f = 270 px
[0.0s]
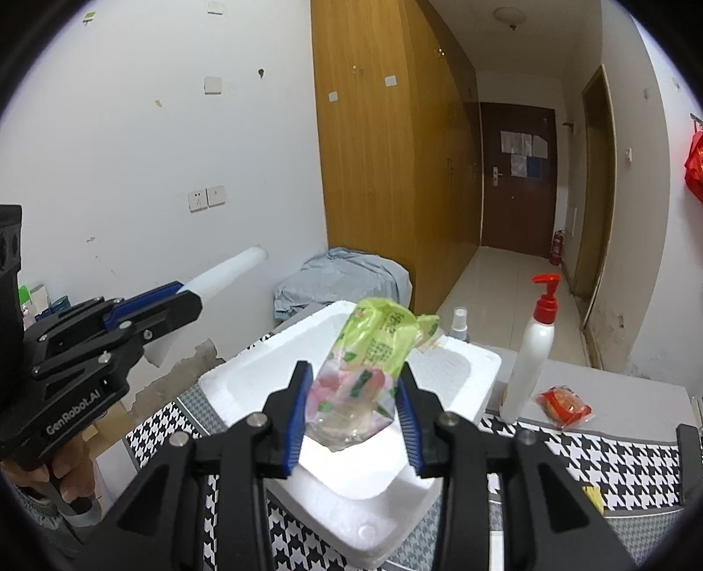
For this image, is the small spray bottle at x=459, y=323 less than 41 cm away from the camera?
Yes.

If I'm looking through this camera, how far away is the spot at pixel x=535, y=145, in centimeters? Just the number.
240.7

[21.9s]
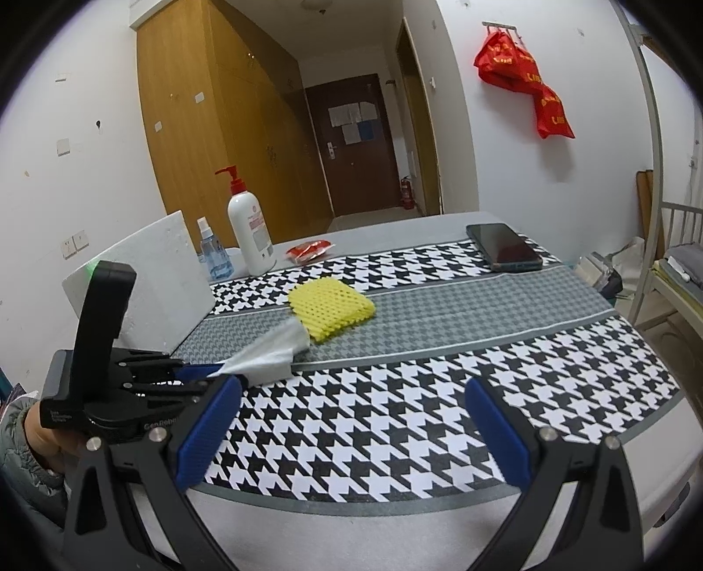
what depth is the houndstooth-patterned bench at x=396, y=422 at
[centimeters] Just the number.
16.7

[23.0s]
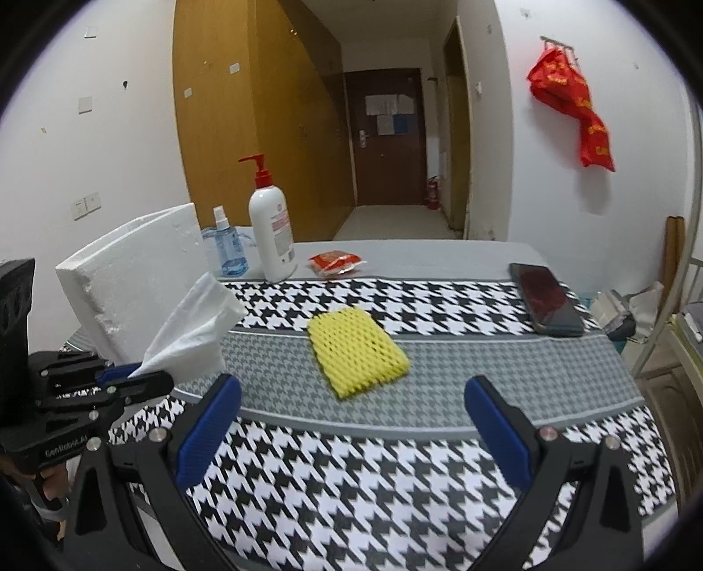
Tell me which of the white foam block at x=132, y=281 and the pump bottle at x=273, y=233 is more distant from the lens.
pump bottle

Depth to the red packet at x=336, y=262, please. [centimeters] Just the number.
39.5

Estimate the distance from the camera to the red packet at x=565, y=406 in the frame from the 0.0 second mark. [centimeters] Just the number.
26.1

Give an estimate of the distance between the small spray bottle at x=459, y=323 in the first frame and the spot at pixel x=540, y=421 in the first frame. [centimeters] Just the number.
19.1

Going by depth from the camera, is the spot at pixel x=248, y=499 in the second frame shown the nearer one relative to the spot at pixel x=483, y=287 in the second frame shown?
Yes.

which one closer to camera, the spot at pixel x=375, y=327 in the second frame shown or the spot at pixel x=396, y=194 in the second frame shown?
spot at pixel x=375, y=327 in the second frame shown

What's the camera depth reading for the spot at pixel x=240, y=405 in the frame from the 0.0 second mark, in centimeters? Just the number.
16.3

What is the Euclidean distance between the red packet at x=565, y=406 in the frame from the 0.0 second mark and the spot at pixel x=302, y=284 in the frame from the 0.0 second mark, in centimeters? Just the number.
123.6

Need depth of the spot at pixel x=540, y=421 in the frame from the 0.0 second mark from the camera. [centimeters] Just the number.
27.6

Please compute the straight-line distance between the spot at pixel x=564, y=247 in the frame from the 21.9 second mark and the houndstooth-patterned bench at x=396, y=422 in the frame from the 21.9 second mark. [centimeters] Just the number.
167.3

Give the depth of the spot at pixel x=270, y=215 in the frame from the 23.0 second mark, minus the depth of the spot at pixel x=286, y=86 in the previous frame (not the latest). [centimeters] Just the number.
-184.1

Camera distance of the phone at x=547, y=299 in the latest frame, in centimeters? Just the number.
28.1

